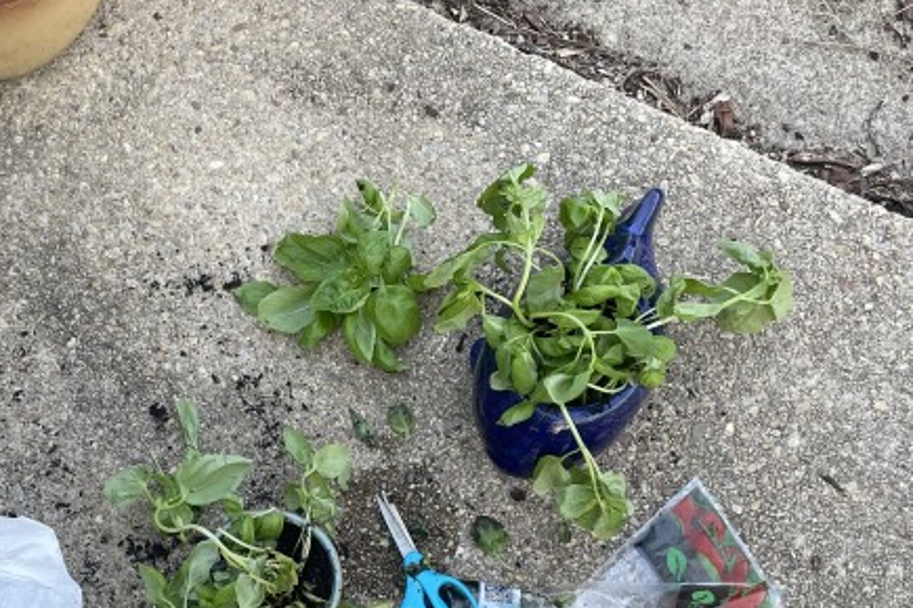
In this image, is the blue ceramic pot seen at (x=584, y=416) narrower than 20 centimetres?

Yep.

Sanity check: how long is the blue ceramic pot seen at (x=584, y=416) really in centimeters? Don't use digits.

Twenty-six centimetres.

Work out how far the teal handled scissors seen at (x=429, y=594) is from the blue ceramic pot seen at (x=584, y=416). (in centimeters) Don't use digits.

Twenty centimetres.

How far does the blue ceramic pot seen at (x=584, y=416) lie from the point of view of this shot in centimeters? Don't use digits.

One hundred twenty centimetres.

